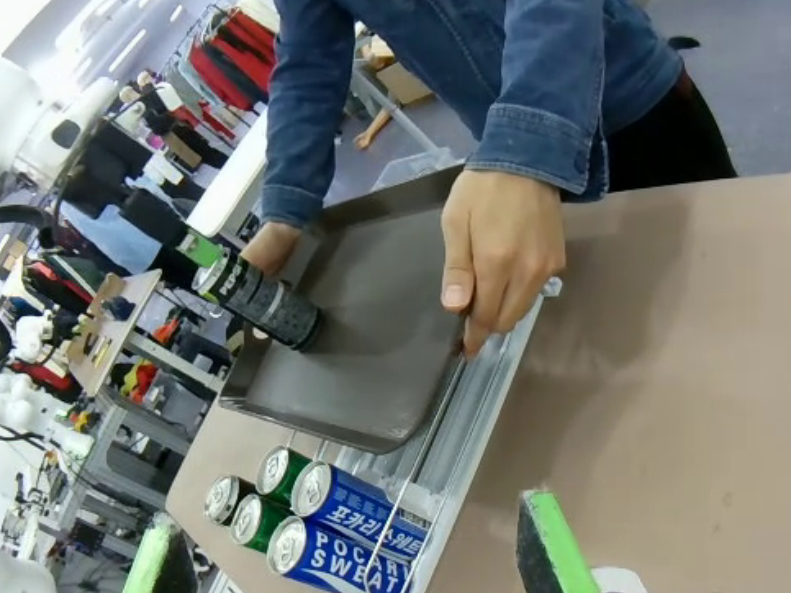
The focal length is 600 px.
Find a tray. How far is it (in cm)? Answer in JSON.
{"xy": [364, 387], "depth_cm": 55.2}
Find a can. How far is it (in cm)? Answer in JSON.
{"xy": [313, 554], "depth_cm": 46.6}
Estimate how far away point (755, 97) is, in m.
1.632
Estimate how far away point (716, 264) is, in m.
0.474
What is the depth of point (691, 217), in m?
0.518
